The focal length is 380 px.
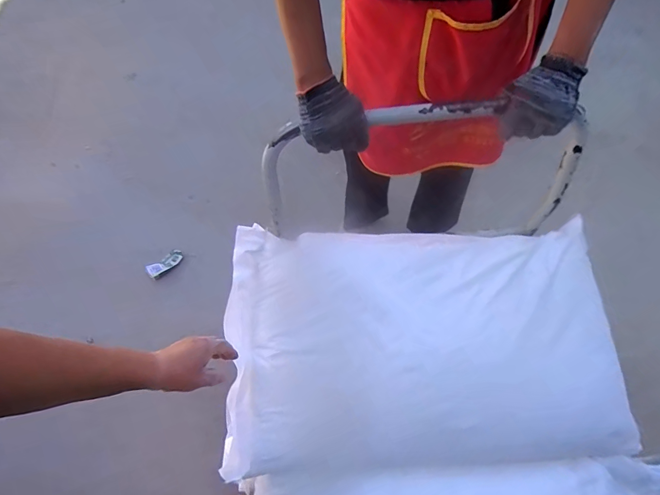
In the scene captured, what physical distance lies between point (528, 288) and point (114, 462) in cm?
105.1

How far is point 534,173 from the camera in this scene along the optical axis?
1.289 metres

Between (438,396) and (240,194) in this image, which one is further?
(240,194)

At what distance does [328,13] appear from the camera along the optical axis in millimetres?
685

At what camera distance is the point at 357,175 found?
120.7cm

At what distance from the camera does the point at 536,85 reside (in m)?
0.513

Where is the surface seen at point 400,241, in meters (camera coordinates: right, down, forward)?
(0.127, -0.011, 0.683)

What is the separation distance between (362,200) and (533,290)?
0.712 m

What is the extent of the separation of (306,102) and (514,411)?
58.3 cm

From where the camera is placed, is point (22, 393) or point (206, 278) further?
point (206, 278)

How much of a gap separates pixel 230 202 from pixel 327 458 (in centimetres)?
128.0

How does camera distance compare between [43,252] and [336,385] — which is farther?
[43,252]

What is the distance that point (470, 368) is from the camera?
62.9 centimetres

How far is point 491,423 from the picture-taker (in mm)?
618

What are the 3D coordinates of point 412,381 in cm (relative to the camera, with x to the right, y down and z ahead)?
(13.7, 22.1, 62.2)

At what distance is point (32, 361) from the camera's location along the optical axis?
0.371m

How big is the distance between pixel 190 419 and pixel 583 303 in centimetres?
98.0

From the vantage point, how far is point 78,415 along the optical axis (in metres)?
0.944

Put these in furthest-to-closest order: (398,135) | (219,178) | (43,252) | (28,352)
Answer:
1. (43,252)
2. (219,178)
3. (398,135)
4. (28,352)

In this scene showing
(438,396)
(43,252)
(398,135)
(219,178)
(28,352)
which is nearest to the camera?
(28,352)

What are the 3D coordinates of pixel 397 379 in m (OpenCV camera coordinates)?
(0.112, 0.218, 0.622)

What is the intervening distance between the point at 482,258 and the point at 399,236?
153mm

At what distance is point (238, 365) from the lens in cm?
64.8
